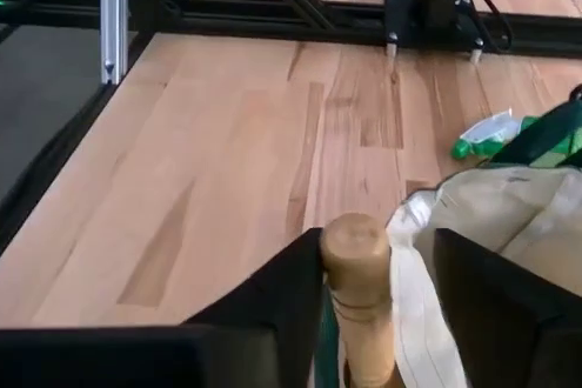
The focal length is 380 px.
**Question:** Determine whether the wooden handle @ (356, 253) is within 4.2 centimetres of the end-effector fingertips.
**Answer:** Yes

